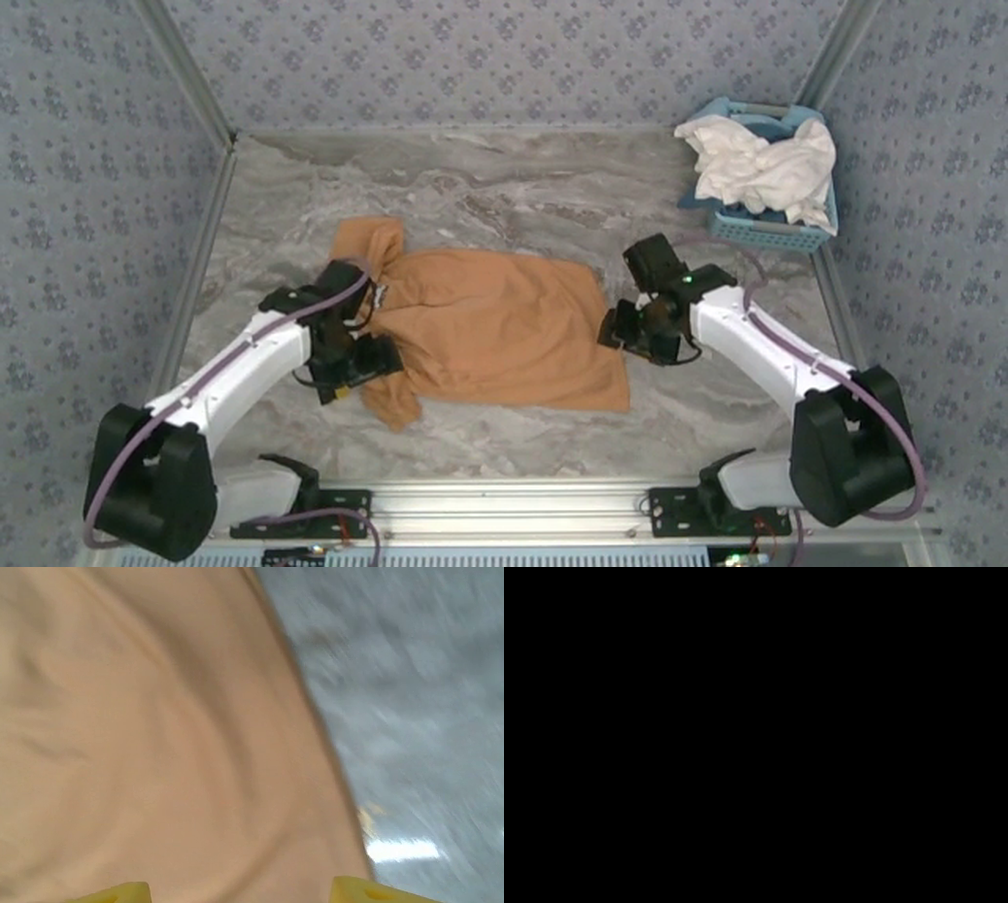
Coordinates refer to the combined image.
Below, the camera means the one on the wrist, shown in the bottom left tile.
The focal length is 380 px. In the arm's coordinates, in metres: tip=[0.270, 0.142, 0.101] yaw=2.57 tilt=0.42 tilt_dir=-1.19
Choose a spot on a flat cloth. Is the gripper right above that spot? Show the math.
Flat cloth: pixel (120, 715)
Going straight down, the gripper lands at: (304, 795)
Gap right in the picture ≈ -0.094 m
Gap up in the picture ≈ 0.035 m
Picture right, in the arm's axes = (cos(yaw), sin(yaw)) = (cos(2.57), sin(2.57)) = (-0.841, 0.541)
Picture up, in the arm's axes = (-sin(yaw), cos(yaw)) = (-0.541, -0.841)
Move = gap right · picture right + gap up · picture up = -0.094 · (-0.841, 0.541) + 0.035 · (-0.541, -0.841) = (0.060, -0.080) m
Target = tip + move = (0.270, 0.142) + (0.060, -0.080) = (0.330, 0.062) m
Length of the move = √(0.060² + (-0.080)²) = 0.100 m
Lined up (within 0.02 m)? 0.100 ≥ 0.02, so no
